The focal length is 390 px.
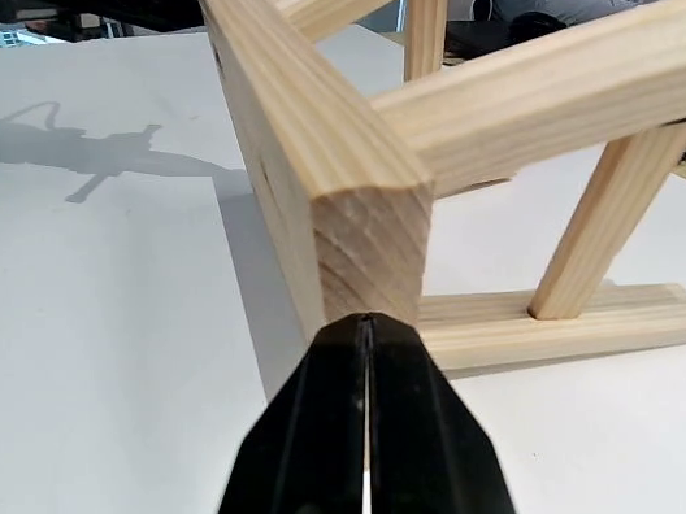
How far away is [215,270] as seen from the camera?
0.842 feet

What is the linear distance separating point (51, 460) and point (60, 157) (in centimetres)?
27.4

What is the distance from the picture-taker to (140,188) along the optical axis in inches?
12.69

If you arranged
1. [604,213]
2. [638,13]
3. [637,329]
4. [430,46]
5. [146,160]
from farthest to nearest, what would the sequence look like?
[146,160]
[430,46]
[637,329]
[604,213]
[638,13]

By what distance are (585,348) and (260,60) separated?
0.203m

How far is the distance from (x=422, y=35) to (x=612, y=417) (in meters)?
0.267

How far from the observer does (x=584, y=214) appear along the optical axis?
173 mm

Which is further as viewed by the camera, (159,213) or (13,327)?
(159,213)

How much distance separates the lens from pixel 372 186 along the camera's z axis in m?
0.087

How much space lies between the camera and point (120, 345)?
21.0 centimetres

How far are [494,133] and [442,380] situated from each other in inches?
2.89

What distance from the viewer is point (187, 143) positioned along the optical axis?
0.382 metres

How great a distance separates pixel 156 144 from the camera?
1.237 feet

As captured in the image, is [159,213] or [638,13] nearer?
[638,13]

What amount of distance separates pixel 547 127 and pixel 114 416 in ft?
0.679

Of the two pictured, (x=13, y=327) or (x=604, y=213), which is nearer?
(x=604, y=213)

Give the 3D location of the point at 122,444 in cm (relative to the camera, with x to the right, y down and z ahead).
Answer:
(-9.6, 8.2, 17.0)

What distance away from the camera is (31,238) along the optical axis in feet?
0.896

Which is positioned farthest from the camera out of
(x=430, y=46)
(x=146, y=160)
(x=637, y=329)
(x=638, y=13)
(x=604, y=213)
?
(x=146, y=160)

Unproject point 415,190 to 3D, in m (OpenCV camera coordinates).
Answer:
(0.016, -0.015, 0.089)

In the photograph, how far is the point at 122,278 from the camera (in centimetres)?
24.8

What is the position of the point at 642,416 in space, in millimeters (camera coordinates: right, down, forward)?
(152, 80, 184)

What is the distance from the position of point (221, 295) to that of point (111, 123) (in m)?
0.265
